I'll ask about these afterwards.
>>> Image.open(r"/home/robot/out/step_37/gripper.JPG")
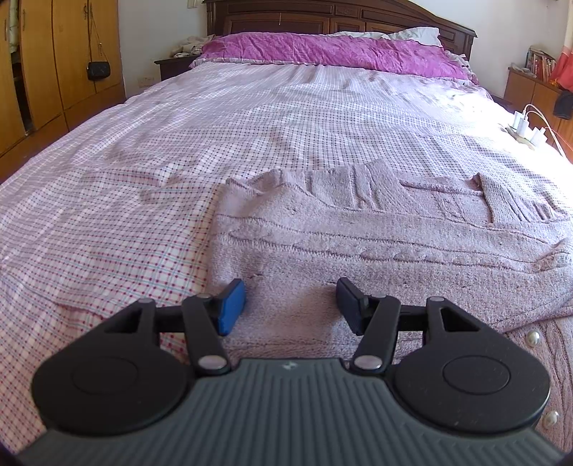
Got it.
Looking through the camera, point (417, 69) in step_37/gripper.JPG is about 1.229 metres away.
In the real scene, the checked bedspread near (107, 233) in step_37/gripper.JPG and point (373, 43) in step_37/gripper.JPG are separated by 1.693 metres, point to point.
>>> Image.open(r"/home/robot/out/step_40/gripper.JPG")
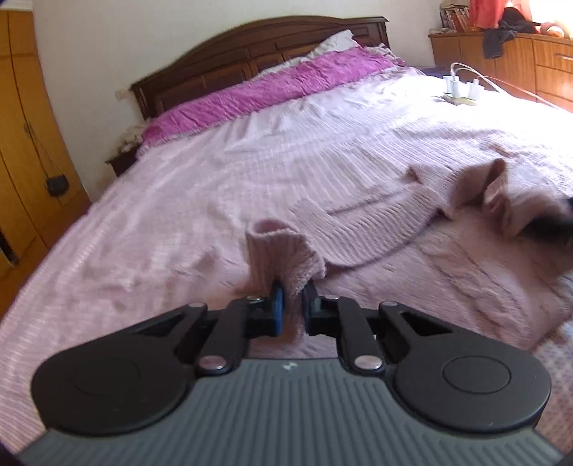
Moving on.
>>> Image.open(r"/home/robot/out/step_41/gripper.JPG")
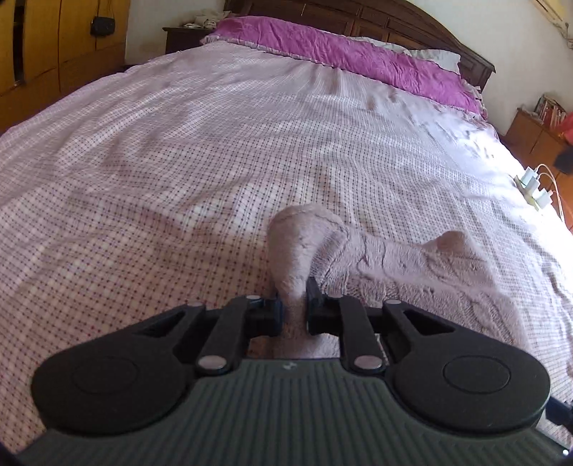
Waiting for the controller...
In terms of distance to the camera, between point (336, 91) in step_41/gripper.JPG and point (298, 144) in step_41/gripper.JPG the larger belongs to point (336, 91) in step_41/gripper.JPG.
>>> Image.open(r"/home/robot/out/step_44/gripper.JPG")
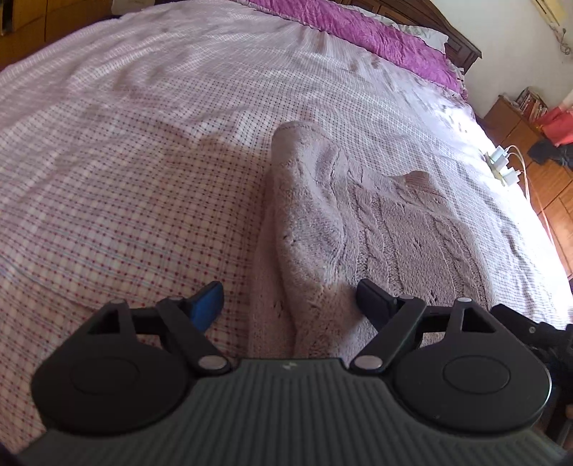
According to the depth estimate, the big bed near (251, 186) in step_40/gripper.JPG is 0.436 metres from the camera.
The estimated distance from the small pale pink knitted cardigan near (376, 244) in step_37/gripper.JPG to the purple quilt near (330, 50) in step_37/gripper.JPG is 1.362 metres.
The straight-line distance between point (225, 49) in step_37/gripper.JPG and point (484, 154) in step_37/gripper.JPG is 1.307 metres.
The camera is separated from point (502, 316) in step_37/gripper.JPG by 0.135 metres.
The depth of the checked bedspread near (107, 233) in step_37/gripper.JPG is 0.195 metres.
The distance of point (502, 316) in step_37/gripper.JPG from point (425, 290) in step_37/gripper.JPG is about 0.070 metres.
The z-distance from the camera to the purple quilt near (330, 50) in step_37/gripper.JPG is 1.180 metres.
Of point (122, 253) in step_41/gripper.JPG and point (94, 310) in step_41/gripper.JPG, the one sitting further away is point (122, 253) in step_41/gripper.JPG.
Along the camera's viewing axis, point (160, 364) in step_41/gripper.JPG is 0.057 metres out.
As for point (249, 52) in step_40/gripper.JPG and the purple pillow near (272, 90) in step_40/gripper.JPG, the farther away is point (249, 52) in step_40/gripper.JPG.
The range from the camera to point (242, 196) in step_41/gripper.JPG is 0.247 metres.
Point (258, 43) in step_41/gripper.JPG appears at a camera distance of 1.049 metres.
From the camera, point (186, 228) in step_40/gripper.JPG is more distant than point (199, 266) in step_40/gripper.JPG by 0.101 metres.
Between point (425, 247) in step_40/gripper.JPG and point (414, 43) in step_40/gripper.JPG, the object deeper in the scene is point (414, 43) in step_40/gripper.JPG.
